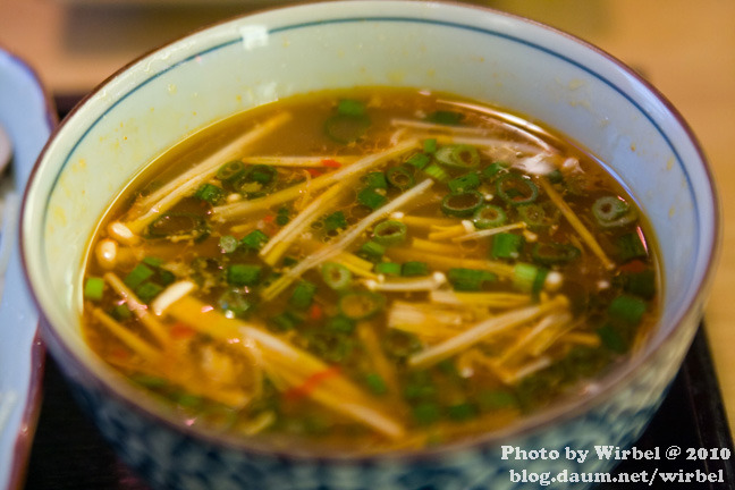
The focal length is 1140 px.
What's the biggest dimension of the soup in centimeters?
Roughly 10.7cm.

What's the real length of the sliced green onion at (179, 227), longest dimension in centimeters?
Roughly 1.2cm.

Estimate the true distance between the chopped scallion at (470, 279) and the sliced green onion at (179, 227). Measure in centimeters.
Roughly 5.9cm.

